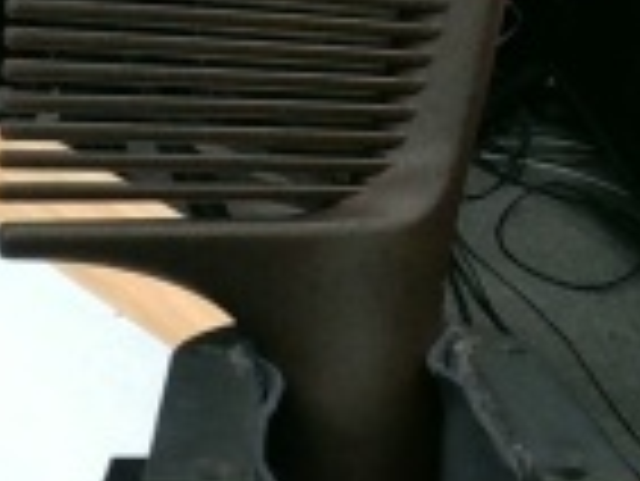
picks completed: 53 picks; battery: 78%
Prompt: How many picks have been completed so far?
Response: So far, 53 picks have been completed.

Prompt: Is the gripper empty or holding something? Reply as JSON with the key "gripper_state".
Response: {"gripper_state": "holding something"}

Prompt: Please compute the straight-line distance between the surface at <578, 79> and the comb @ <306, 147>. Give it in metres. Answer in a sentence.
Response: That's roughly 1.856 metres.

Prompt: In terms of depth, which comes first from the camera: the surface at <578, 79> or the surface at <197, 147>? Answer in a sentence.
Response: That's the surface at <197, 147>.

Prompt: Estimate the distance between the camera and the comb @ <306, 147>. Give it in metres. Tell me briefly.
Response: Approximately 0.099 metres.

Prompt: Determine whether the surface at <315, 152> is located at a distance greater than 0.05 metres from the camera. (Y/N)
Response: Y

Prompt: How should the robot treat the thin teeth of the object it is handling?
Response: Gently, without bending them.

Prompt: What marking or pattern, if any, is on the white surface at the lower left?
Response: The white surface looks plain, with no clear pattern on it.

